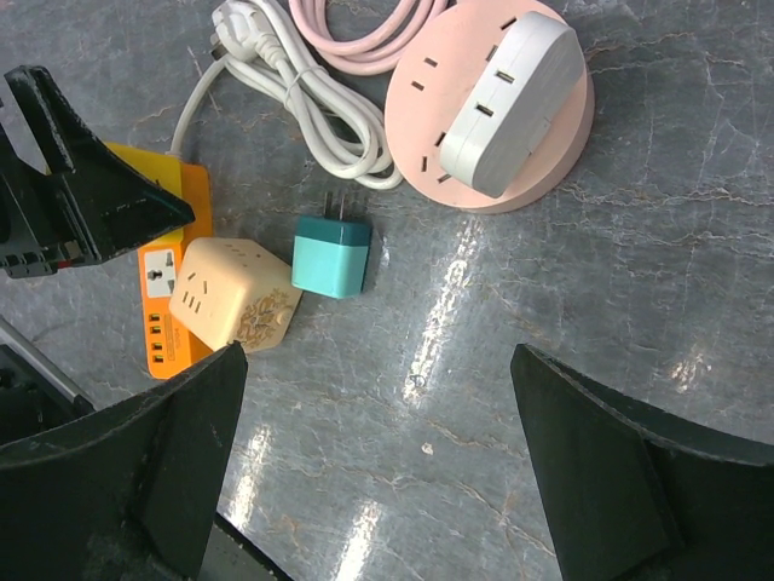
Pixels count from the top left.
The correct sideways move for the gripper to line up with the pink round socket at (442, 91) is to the right.
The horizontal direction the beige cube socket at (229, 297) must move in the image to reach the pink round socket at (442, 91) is right.
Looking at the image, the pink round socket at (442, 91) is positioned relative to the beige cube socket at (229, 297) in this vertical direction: up.
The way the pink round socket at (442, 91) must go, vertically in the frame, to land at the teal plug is down.
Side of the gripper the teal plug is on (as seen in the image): left
